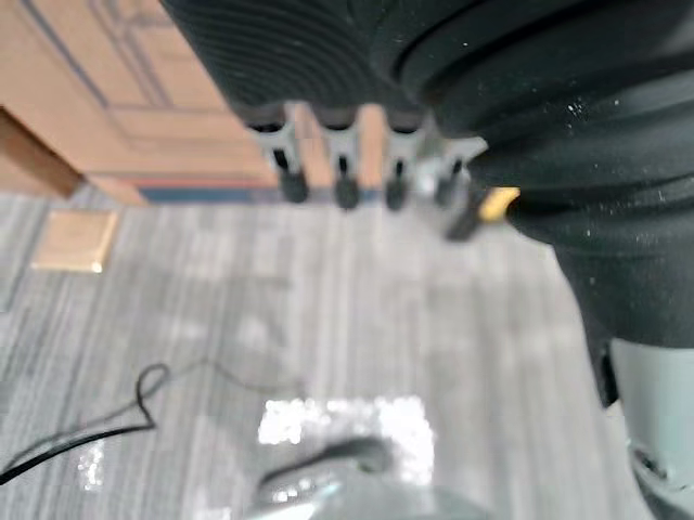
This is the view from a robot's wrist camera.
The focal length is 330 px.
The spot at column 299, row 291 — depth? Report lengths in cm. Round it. 59 cm
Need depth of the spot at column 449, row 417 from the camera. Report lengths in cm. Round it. 52 cm
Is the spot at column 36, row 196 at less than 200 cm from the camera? Yes
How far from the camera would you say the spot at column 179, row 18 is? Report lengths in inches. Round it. 3 in
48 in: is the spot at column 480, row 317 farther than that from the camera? No
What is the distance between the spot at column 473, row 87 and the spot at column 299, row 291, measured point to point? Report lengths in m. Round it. 0.55 m
